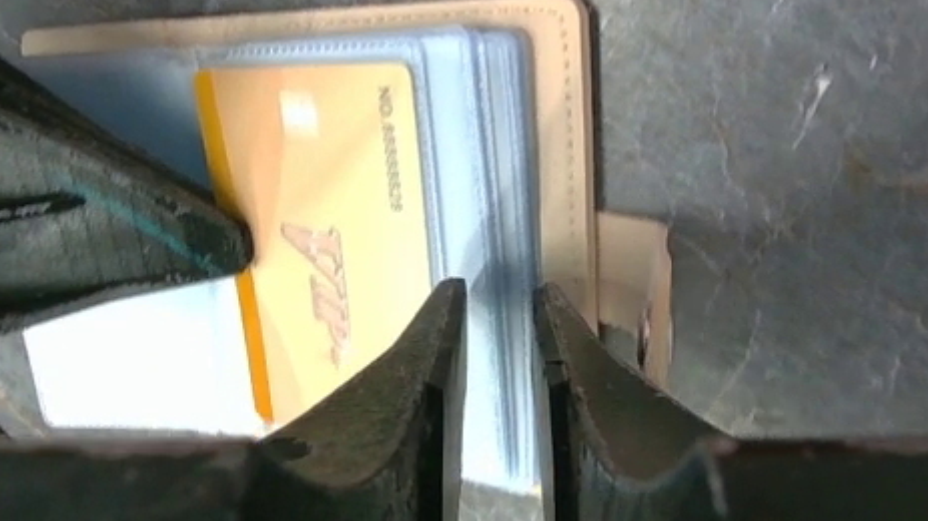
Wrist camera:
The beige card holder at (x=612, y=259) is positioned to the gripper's right.
